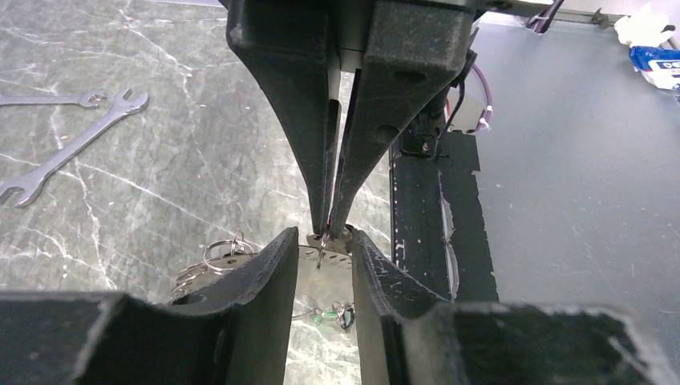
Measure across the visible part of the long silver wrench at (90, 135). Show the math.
Actual span: about 20.2 cm
Endpoints: (21, 189), (147, 92)
Apparent span = sqrt((147 - 21)^2 + (189 - 92)^2) = 159 px
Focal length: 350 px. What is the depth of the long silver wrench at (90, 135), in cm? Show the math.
Distance from the camera = focal length * actual span / apparent span = 350 * 20.2 / 159 = 44.5 cm
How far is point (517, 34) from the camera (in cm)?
66.6
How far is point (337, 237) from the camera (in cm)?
16.8
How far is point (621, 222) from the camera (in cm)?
45.5
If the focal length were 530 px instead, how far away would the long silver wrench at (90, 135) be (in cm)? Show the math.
Distance from the camera = focal length * actual span / apparent span = 530 * 20.2 / 159 = 67.3 cm
